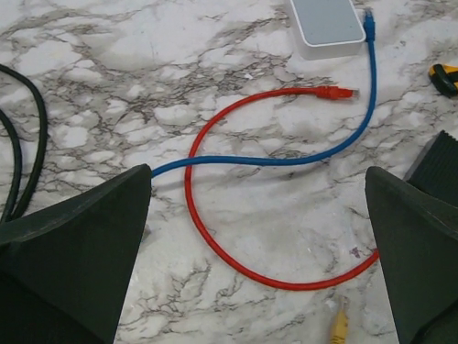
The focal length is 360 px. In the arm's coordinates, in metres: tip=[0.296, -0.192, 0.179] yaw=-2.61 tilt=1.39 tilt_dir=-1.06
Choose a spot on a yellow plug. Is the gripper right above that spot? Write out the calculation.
Yellow plug: at (339, 331)
Going straight down, the gripper lands at: (243, 251)
Gap right in the image ≈ 0.074 m
Gap up in the image ≈ -0.057 m
Image right, in the arm's axes = (cos(yaw), sin(yaw)) = (cos(-2.61), sin(-2.61)) = (-0.862, -0.507)
Image up, in the arm's axes = (-sin(yaw), cos(yaw)) = (0.507, -0.862)
Move = gap right × image right + gap up × image up = 0.074 × (-0.862, -0.507) + (-0.057) × (0.507, -0.862) = (-0.093, 0.012) m
Goal = tip + move = (0.296, -0.192) + (-0.093, 0.012) = (0.203, -0.180) m
Length of the move = √((-0.093)² + 0.012²) = 0.094 m
Lined up (within 0.02 m)? 0.094 ≥ 0.02, so no
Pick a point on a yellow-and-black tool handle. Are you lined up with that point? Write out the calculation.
Yellow-and-black tool handle: at (452, 81)
Going straight down, the gripper lands at: (243, 251)
Gap right in the image ≈ 0.210 m
Gap up in the image ≈ 0.170 m
Image right, in the arm's axes = (cos(yaw), sin(yaw)) = (cos(-2.61), sin(-2.61)) = (-0.862, -0.507)
Image up, in the arm's axes = (-sin(yaw), cos(yaw)) = (0.507, -0.862)
Move = gap right × image right + gap up × image up = 0.210 × (-0.862, -0.507) + 0.170 × (0.507, -0.862) = (-0.095, -0.253) m
Goal = tip + move = (0.296, -0.192) + (-0.095, -0.253) = (0.201, -0.445) m
Length of the move = √((-0.095)² + (-0.253)²) = 0.270 m
Lined up (within 0.02 m)? 0.270 ≥ 0.02, so no
